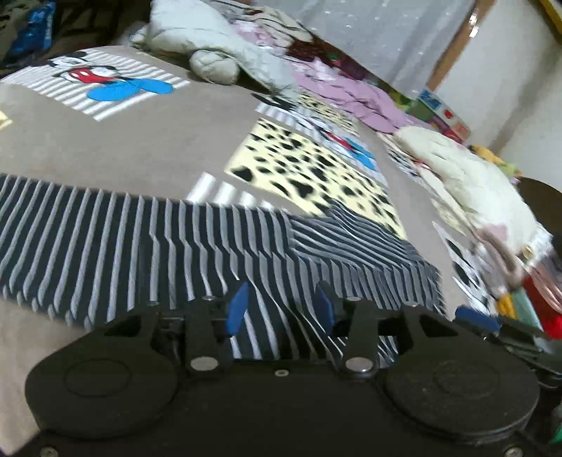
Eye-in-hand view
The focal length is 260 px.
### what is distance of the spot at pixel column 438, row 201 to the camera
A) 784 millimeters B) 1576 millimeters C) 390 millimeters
A)

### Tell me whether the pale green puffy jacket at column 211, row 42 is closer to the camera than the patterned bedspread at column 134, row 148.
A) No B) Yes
A)

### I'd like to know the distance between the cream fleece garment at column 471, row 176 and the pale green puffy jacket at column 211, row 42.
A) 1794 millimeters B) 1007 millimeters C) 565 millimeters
B)

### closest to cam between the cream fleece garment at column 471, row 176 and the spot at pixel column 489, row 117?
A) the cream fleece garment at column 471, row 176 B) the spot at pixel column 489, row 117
A)

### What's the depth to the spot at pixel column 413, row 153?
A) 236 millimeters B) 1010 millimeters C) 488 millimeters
B)

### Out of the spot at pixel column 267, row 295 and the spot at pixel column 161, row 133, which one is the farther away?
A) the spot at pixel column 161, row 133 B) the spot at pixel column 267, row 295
A)

